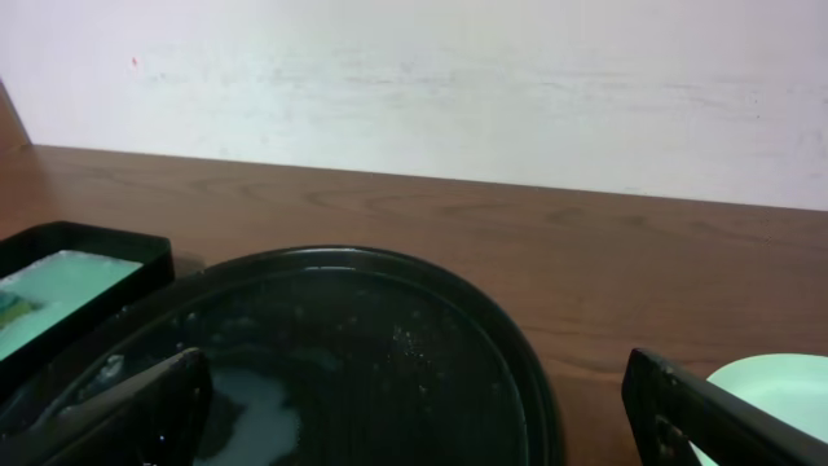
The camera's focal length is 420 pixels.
the white plate at [778, 381] distance along gripper axis - 5 inches
the white plate at [778, 381] lateral offset from jaws - right 10 inches
